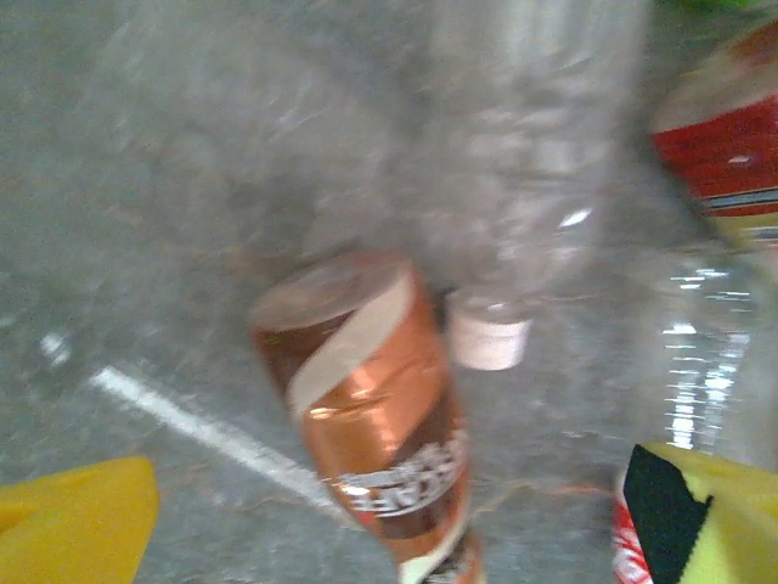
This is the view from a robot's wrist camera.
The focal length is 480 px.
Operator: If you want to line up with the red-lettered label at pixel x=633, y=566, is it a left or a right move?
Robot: right
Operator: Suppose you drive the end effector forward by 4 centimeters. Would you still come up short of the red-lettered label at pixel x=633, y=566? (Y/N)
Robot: Y
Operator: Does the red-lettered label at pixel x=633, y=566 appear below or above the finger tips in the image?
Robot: below
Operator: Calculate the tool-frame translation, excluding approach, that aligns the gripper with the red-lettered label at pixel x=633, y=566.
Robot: right: 11.9 centimeters, down: 14.8 centimeters
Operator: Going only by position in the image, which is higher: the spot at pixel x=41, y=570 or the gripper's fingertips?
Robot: the gripper's fingertips
